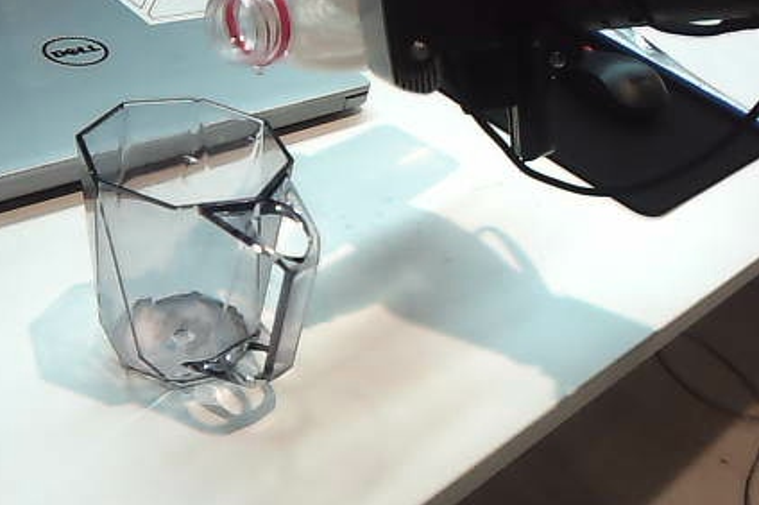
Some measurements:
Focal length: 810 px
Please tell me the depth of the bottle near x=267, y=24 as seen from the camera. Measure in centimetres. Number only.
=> 33.3
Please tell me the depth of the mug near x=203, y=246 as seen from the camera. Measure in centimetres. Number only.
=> 30.3
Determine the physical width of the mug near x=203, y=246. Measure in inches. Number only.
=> 3.5
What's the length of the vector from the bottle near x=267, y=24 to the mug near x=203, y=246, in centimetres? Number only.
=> 9.9
